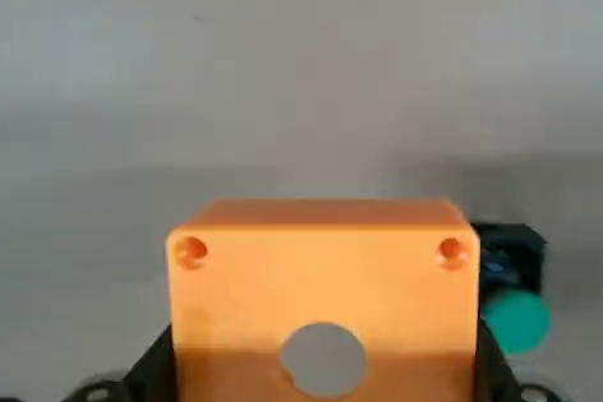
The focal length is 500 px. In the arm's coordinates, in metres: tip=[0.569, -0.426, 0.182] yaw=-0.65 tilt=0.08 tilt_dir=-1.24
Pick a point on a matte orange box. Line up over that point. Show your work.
Matte orange box: pixel (326, 296)
Going straight down, the gripper lands at: (333, 329)
Error right in the image ≈ -0.002 m
Error up in the image ≈ 0.025 m
Image right, in the arm's axes = (cos(yaw), sin(yaw)) = (cos(-0.65), sin(-0.65)) = (0.796, -0.605)
Image up, in the arm's axes = (-sin(yaw), cos(yaw)) = (0.605, 0.796)
Move = error right · image right + error up · image up = -0.002 · (0.796, -0.605) + 0.025 · (0.605, 0.796) = (0.014, 0.021) m
Goal = tip + move = (0.569, -0.426) + (0.014, 0.021) = (0.583, -0.405) m
Length of the move = √(0.014² + 0.021²) = 0.025 m
Lined up already (within 0.02 m)? 0.025 ≥ 0.02, so no
